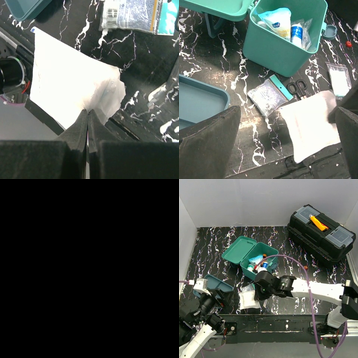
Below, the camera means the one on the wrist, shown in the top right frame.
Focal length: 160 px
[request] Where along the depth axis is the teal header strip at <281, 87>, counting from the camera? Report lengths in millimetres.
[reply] 418
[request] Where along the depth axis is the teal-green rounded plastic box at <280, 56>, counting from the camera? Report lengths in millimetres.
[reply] 366
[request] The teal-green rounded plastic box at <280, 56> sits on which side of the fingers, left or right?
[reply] left
